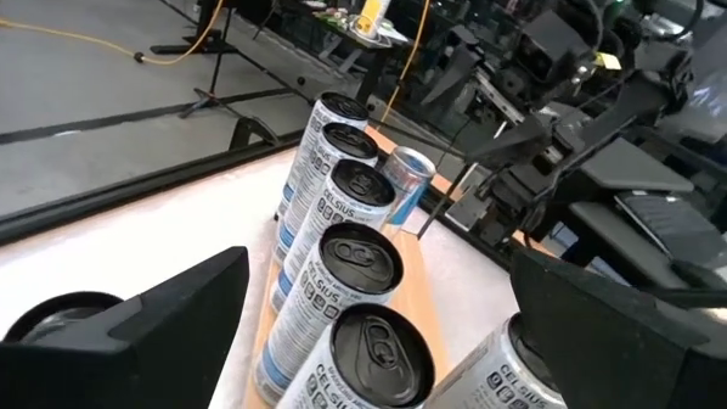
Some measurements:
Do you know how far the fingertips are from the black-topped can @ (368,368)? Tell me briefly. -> Roughly 9.5 centimetres.
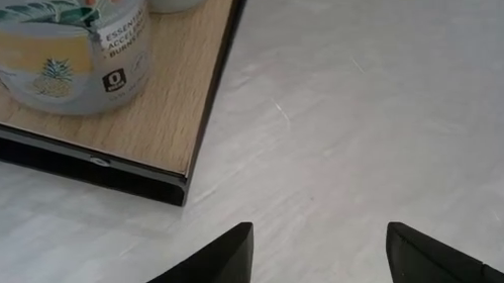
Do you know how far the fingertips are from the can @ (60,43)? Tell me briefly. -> Roughly 9.3 centimetres.
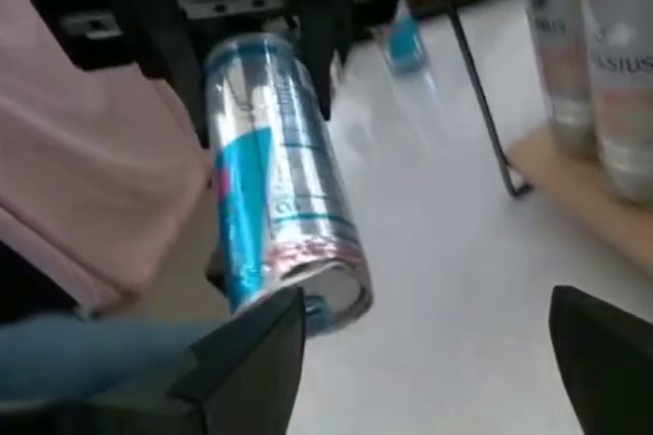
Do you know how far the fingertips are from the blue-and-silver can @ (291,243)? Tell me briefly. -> Roughly 4.8 centimetres.
